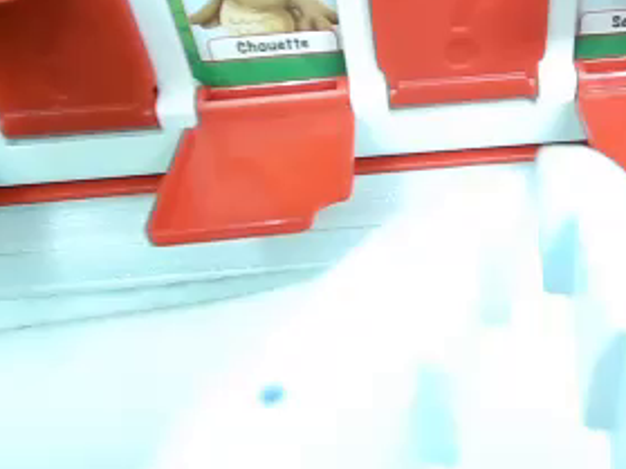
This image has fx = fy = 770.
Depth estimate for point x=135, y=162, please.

14.5 centimeters

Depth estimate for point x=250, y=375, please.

7.1 centimeters

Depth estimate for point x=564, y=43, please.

12.0 centimeters

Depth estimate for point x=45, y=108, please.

13.6 centimeters

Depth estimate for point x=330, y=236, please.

15.6 centimeters

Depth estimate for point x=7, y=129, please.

14.0 centimeters

